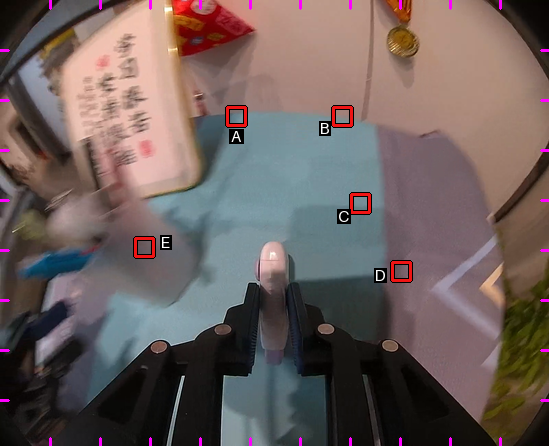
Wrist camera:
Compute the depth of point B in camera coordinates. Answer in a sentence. From the lens, point B is about 0.417 m away.
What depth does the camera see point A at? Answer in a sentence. The camera sees point A at a depth of 0.278 m.
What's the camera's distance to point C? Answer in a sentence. Point C appears at a camera distance of 0.181 m.
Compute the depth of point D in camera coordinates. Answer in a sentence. Point D lies at roughly 0.147 m from the camera.
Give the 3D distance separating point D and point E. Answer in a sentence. The actual distance between point D and point E is close to 0.187 m.
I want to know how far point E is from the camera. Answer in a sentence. The z-distance from the camera to point E is 0.112 m.
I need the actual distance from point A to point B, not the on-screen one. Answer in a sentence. Taking depth into account, point A and point B are 0.274 m apart.
